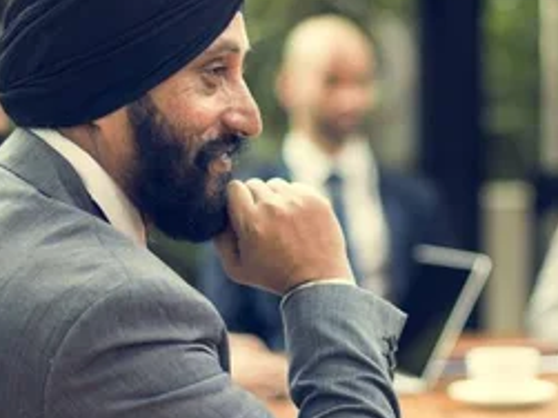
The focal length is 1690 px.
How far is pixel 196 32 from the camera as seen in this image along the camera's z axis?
177 centimetres

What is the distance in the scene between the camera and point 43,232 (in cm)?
172

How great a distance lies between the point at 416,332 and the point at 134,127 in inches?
60.4

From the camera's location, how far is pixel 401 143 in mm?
5313

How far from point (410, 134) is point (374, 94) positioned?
0.17m

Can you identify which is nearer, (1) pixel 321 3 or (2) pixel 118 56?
(2) pixel 118 56

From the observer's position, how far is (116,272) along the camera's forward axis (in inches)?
65.2

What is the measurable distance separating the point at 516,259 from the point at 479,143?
1.40 feet

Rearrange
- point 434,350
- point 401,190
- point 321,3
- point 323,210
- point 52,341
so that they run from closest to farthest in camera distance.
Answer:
1. point 52,341
2. point 323,210
3. point 434,350
4. point 401,190
5. point 321,3

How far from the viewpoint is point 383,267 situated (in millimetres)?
4377

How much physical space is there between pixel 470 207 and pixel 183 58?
3.13 meters

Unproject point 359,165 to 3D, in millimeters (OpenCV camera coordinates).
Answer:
(216, -117, 4564)

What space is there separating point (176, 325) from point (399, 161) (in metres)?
3.68

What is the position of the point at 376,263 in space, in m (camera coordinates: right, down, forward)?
(0.26, 0.14, 4.42)

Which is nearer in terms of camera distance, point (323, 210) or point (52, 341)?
point (52, 341)

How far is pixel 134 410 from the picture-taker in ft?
5.32

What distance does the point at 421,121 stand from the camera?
16.0ft

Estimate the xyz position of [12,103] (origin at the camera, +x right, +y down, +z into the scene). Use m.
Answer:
(-0.28, -0.11, 1.80)

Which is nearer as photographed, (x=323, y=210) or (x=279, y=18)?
(x=323, y=210)

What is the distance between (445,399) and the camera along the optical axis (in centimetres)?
308

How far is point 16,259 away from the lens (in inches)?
66.4

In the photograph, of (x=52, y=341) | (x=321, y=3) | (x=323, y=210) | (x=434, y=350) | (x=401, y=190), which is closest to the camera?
(x=52, y=341)
